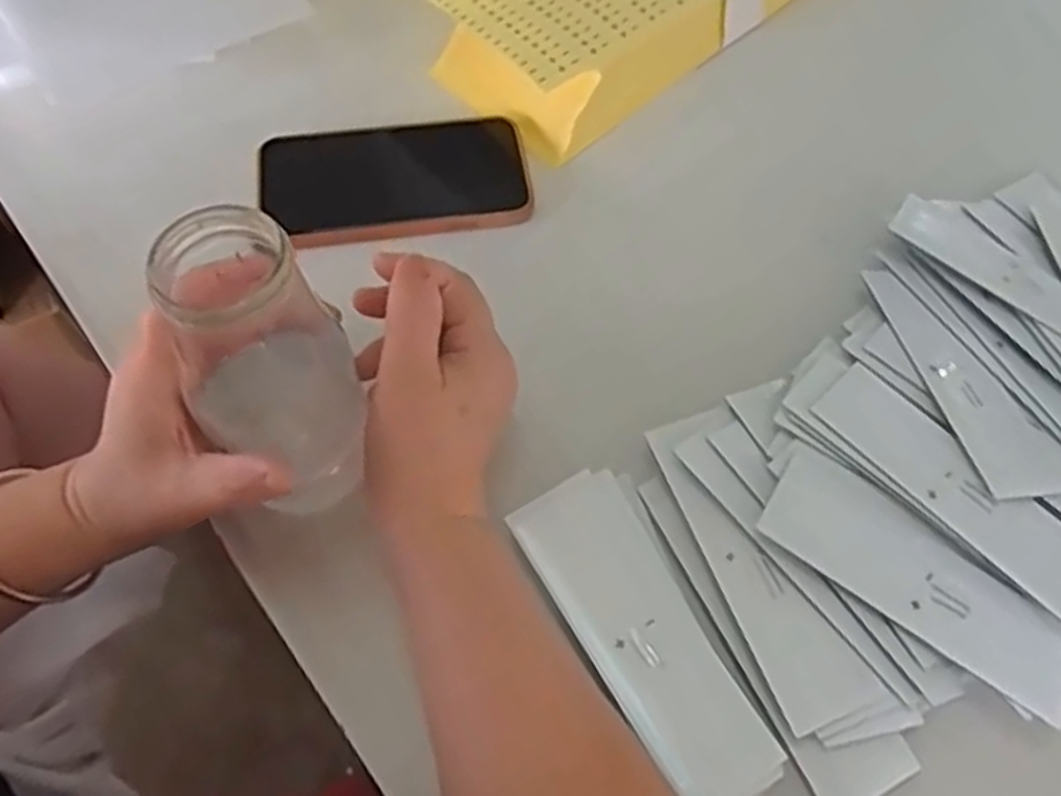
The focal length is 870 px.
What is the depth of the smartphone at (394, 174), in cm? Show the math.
Edges: (257, 199), (527, 169)
True span across the line of sight ≈ 15.6 cm
Apparent span = sqrt((527 - 257)^2 + (199 - 169)^2) = 272 px
Depth = focal length * true span / apparent span = 870 * 15.6 / 272 = 49.9 cm
